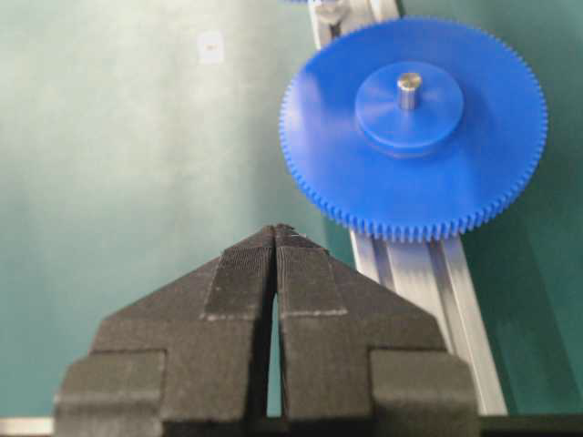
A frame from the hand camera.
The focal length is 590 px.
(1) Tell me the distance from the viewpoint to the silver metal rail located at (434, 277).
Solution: 33.8 centimetres.
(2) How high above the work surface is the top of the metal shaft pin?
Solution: 8.4 centimetres.
